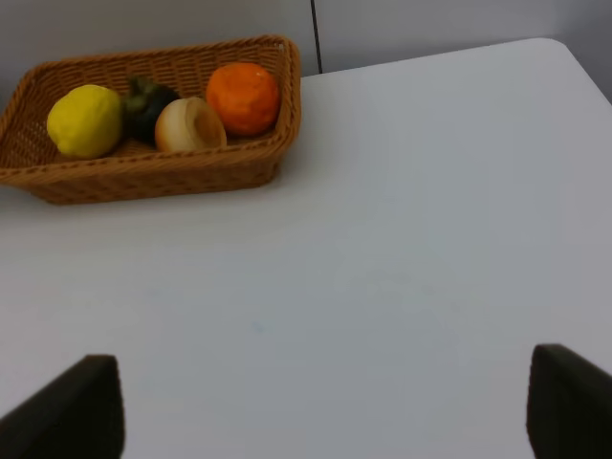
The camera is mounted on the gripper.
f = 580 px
- Gust hitting the light orange-tan basket at pixel column 137, row 172 on its centre-facing side: would it move left or right in the photo?
(A) right (B) left
- B
- Suppose I flip the picture like a mirror. Where does the lemon at pixel column 83, row 121 land relative to the orange at pixel column 243, row 95: left or right?
(A) left (B) right
- B
- Does the right half of the photo contain more or less of the light orange-tan basket at pixel column 137, row 172 than the left half?
(A) less (B) more
- A
